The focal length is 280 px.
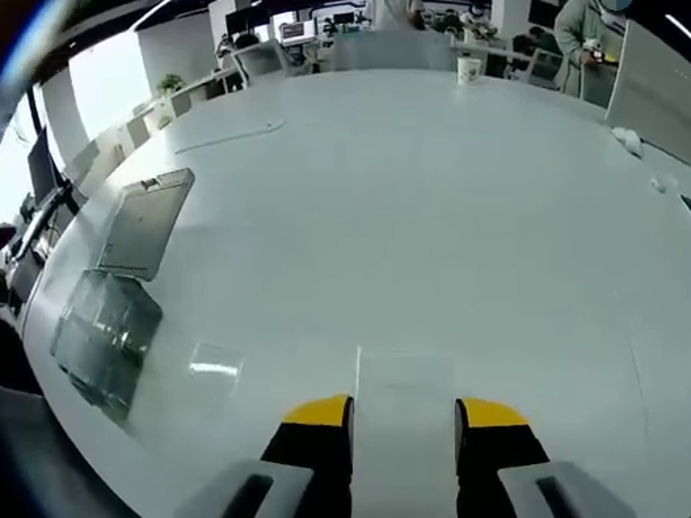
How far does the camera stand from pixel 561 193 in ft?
0.822

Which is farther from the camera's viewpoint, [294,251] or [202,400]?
[294,251]

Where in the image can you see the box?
(106, 333)

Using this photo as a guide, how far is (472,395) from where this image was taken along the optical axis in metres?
0.136

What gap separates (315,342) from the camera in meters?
0.178

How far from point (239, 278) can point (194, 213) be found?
16.2 centimetres

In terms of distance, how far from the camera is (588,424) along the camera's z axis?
9.9 cm

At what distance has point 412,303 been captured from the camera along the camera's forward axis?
0.611 ft

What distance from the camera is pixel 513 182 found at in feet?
0.885

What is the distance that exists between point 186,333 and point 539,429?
0.267 metres

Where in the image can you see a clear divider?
(404, 383)

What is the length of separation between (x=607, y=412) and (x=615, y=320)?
82 millimetres

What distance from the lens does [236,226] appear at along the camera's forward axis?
0.283 meters

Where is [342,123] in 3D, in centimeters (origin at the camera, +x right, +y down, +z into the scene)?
(-1.2, -23.5, 44.2)

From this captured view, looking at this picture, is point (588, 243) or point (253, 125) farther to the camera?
point (253, 125)

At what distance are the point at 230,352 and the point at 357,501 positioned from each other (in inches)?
5.19

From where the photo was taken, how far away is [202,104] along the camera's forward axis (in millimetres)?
1002

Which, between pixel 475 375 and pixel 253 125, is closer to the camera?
pixel 475 375

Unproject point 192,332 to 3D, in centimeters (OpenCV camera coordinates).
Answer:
(-13.1, 5.7, 19.9)

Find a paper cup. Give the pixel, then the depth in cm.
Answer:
(470, 70), 58.7 cm
